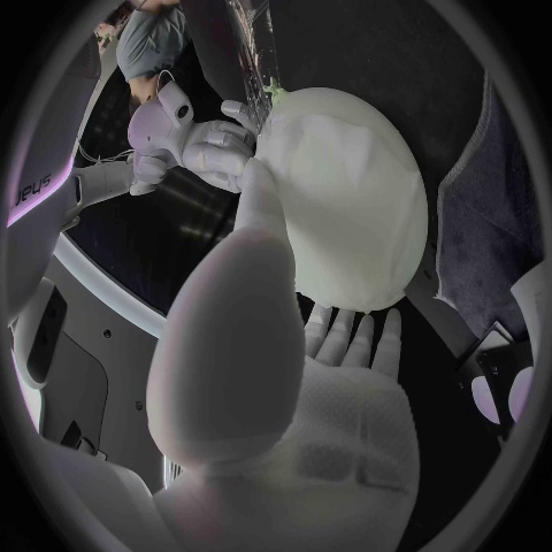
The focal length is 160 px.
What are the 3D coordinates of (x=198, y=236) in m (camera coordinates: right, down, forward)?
(-0.591, -0.241, 1.042)

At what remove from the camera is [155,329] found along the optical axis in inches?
44.41

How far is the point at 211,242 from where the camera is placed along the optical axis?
3.608 feet

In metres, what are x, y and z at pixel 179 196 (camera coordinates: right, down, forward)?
(-0.653, -0.429, 0.857)

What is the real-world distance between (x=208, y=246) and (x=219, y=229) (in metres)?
0.137

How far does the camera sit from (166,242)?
0.974 m

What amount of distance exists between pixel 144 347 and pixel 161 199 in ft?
3.146

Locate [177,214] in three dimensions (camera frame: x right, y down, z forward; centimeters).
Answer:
(-69.8, -34.7, 91.2)

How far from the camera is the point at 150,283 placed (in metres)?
1.084

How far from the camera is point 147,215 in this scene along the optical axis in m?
0.832

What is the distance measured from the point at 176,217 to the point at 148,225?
0.229m

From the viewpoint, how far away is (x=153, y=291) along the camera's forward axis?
44.61 inches

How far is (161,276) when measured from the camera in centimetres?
109.2

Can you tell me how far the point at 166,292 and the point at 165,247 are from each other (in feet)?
1.223

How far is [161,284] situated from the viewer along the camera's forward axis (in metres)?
1.129

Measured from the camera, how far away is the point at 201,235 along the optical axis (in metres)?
1.048
